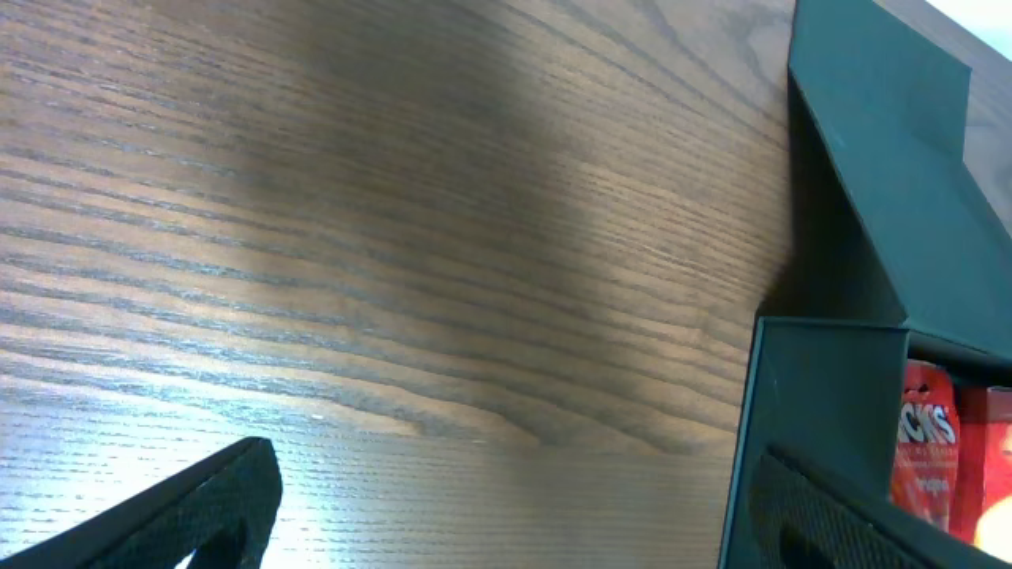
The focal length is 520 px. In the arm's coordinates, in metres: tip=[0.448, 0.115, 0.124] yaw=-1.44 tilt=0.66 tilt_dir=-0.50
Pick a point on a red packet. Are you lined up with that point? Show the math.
Red packet: pixel (922, 487)
Where the gripper would land if lowered straight down: (375, 380)
Gap right in the image ≈ 0.295 m
Gap up in the image ≈ -0.066 m
Image right, in the arm's axes = (cos(yaw), sin(yaw)) = (cos(-1.44), sin(-1.44)) = (0.130, -0.991)
Image up, in the arm's axes = (-sin(yaw), cos(yaw)) = (0.991, 0.130)
Move = gap right × image right + gap up × image up = 0.295 × (0.130, -0.991) + (-0.066) × (0.991, 0.130) = (-0.027, -0.301) m
New position = tip + move = (0.448, 0.115) + (-0.027, -0.301) = (0.421, -0.186) m
Distance to move = √((-0.027)² + (-0.301)²) = 0.302 m
Lined up (within 0.02 m)? 0.302 ≥ 0.02, so no
